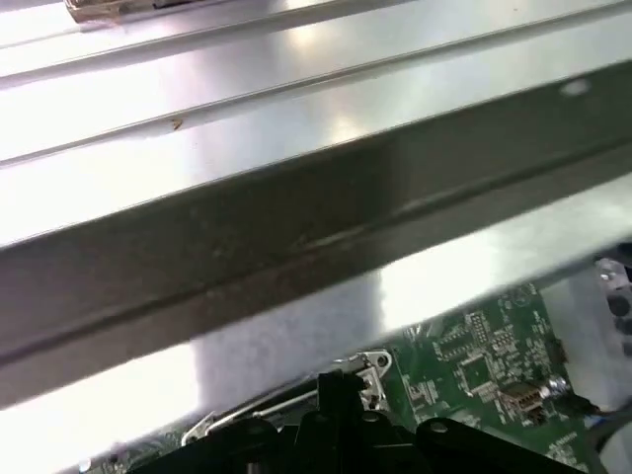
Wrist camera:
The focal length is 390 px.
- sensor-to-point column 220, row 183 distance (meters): 0.204
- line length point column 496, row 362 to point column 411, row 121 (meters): 0.138
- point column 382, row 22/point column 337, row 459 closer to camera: point column 337, row 459
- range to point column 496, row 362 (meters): 0.202
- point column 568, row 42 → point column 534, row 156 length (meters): 0.083
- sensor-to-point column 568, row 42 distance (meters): 0.246
